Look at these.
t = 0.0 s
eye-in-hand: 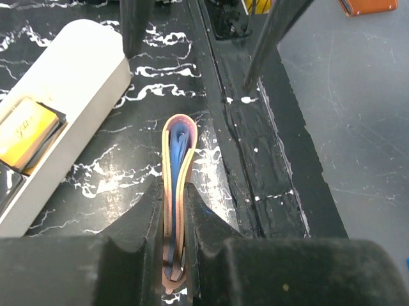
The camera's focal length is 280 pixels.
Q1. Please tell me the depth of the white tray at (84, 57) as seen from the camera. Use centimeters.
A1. 42.9 cm

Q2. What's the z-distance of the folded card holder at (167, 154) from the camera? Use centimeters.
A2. 14.2 cm

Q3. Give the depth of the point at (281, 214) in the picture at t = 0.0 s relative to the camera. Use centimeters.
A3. 42.1 cm

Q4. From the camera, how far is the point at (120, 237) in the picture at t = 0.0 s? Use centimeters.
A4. 7.4 cm

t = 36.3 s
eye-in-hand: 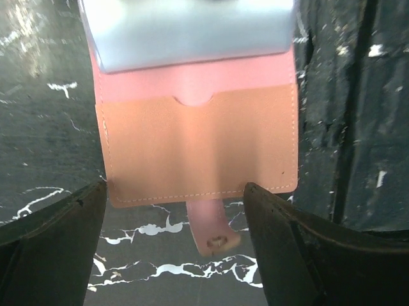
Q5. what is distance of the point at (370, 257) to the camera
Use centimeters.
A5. 5.6 cm

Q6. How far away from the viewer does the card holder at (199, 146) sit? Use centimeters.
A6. 14.7 cm

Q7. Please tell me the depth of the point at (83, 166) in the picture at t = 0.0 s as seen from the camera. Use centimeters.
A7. 40.1 cm

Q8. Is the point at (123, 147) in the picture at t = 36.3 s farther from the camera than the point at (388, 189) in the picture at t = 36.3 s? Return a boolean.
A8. False

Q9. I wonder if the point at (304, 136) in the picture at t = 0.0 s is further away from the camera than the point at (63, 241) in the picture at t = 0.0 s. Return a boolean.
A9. True

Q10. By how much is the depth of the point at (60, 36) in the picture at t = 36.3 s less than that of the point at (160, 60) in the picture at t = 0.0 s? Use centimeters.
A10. 34.6 cm

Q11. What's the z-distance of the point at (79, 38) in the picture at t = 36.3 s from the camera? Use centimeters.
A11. 13.9 cm

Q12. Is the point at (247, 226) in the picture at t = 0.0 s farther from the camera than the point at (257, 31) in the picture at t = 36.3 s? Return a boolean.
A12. True

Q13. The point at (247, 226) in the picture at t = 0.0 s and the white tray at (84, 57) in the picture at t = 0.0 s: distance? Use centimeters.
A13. 36.7 cm

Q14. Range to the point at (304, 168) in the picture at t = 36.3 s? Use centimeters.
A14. 17.9 cm

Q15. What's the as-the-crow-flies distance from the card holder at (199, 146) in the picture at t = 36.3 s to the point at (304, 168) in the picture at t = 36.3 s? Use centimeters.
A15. 7.3 cm

